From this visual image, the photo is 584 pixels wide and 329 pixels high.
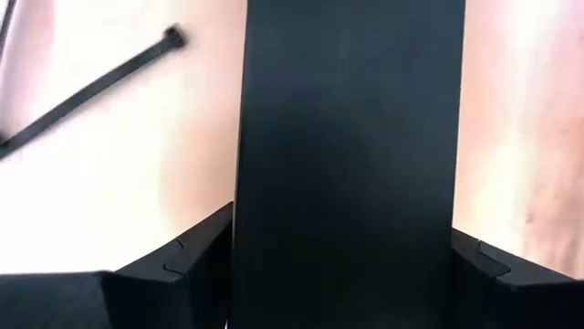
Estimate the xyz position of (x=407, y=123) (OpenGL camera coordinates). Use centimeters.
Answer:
(2.6, 1.0, -6.8)

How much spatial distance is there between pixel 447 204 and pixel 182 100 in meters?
0.11

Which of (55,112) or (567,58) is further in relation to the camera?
(567,58)

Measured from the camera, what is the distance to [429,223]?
69mm

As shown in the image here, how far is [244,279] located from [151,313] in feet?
0.08

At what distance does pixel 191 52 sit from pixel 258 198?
0.311ft

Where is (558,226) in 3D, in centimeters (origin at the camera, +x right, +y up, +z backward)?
(14.5, -3.2, -16.0)

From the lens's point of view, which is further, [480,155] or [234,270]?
[480,155]

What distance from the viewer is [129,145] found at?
0.13 meters

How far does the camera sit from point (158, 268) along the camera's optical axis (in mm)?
60

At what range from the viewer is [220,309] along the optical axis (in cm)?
7.8

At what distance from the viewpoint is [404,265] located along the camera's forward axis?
69mm

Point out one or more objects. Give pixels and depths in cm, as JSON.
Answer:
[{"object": "rail", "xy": [351, 164], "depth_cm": 6.8}]

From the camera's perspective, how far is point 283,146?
6.7 cm

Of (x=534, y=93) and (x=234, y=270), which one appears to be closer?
(x=234, y=270)

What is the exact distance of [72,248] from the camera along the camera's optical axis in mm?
133

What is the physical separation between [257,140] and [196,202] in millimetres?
83

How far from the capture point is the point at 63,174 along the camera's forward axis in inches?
5.10
